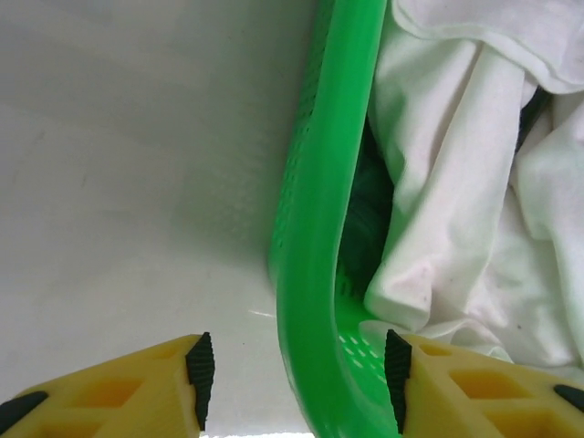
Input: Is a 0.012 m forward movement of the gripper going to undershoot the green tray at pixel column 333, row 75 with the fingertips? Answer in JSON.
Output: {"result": true}
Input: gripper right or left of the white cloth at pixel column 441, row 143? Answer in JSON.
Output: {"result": "left"}
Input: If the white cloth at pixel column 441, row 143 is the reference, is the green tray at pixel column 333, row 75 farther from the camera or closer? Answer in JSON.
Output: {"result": "closer"}
